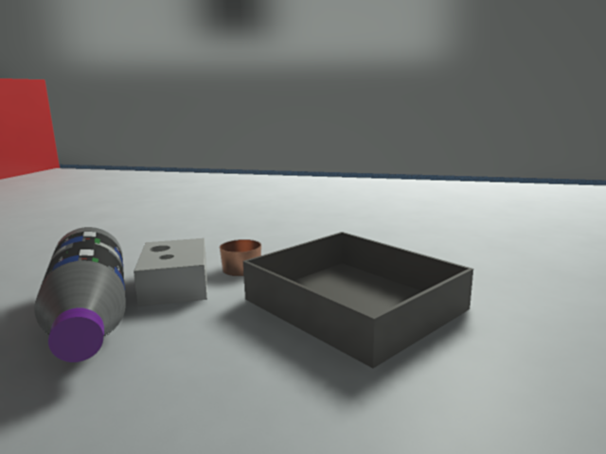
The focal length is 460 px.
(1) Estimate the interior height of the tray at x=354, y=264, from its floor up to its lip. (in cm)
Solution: 3.3
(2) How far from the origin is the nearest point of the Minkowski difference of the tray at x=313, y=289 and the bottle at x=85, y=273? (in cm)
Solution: 9.3
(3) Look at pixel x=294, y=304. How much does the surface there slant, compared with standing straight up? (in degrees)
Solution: 0
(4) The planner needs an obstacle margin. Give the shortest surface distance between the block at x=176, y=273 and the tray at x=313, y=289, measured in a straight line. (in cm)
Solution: 3.3
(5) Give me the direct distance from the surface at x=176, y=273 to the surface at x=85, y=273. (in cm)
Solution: 8.4
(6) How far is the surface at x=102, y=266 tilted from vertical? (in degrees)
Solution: 55
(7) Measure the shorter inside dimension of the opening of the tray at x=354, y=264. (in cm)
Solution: 11.5
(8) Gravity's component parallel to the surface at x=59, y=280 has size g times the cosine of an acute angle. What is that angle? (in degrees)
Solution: 56
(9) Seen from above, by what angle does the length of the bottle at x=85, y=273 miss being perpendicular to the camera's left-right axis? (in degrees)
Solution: 21
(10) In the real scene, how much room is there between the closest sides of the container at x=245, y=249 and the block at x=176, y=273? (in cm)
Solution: 1.4
